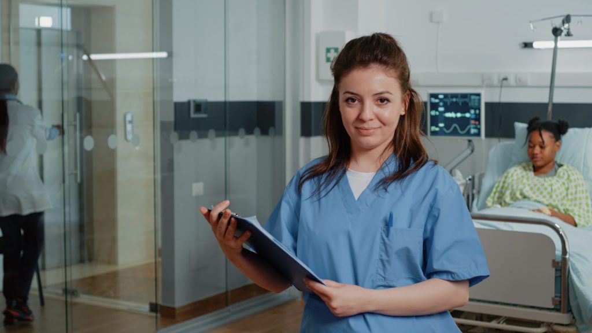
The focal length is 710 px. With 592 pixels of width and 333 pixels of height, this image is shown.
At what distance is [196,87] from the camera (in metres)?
3.82

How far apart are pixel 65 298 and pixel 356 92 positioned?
213 cm

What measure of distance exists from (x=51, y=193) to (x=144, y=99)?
0.71 m

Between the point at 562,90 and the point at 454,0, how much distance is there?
92 cm

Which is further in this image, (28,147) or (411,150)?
(28,147)

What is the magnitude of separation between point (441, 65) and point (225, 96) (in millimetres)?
1533

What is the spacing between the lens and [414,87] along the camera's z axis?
475 centimetres

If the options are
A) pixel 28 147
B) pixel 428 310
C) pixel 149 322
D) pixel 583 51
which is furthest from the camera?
pixel 583 51

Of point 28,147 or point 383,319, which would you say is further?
point 28,147

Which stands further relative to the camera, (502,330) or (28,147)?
(502,330)

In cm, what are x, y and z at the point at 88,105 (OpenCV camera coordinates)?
(-92, -27, 315)

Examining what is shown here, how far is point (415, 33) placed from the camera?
4.80m

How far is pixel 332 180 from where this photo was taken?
58.7 inches

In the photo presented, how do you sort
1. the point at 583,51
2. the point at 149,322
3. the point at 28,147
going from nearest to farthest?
1. the point at 28,147
2. the point at 149,322
3. the point at 583,51

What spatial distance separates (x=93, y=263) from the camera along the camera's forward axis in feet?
10.6

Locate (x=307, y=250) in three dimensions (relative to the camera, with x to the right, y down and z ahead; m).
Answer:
(0.02, 0.17, 1.42)

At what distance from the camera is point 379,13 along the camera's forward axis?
476 cm

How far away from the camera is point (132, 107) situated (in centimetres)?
340

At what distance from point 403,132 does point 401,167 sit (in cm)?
8

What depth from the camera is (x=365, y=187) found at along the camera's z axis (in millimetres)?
1464

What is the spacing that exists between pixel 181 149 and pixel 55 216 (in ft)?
2.90

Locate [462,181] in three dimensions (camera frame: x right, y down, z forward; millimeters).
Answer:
(962, 85, 4105)

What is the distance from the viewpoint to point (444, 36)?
15.4 feet
